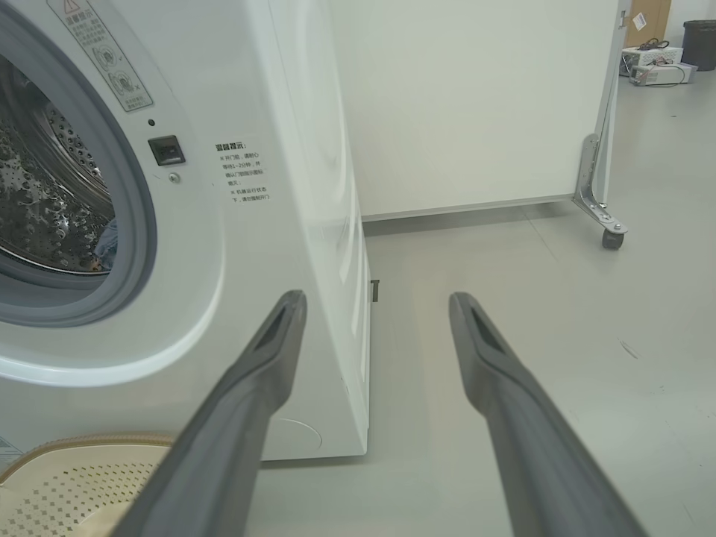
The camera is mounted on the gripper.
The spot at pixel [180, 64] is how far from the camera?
Looks like 236 millimeters.
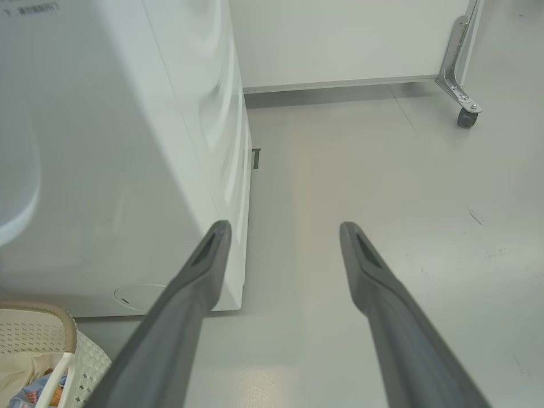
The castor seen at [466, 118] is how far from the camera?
Looks like 747 millimeters.
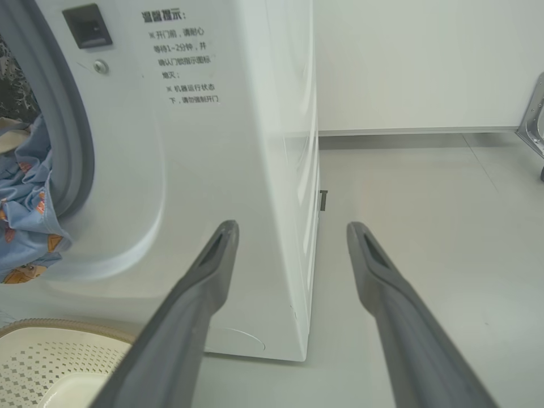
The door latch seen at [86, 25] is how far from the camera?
Looks like 158 millimeters.
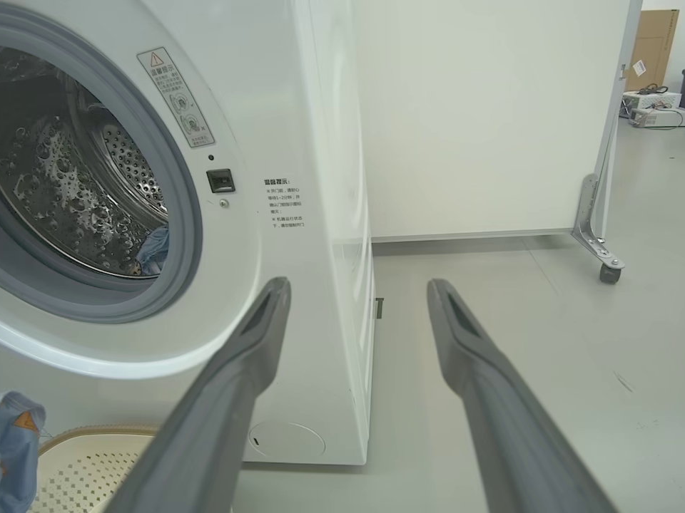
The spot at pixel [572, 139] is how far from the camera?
Looks like 874 millimeters.
